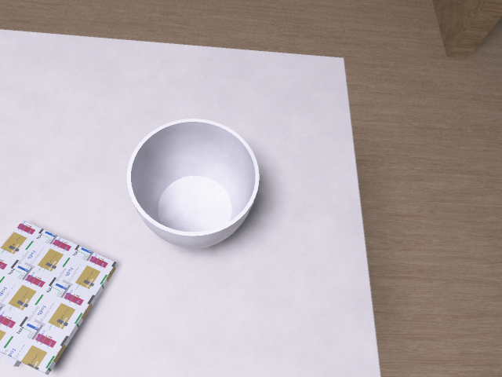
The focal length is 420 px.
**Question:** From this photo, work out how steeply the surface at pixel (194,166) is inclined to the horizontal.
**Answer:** 69°

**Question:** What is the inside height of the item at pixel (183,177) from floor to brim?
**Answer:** 112 mm

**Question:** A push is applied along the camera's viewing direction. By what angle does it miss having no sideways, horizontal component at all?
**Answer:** 26°

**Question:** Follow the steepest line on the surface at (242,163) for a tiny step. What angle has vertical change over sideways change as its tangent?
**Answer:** 84°

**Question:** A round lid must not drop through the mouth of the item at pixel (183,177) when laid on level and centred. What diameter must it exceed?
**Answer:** 150 mm

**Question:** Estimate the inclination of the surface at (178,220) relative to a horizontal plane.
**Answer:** 0°

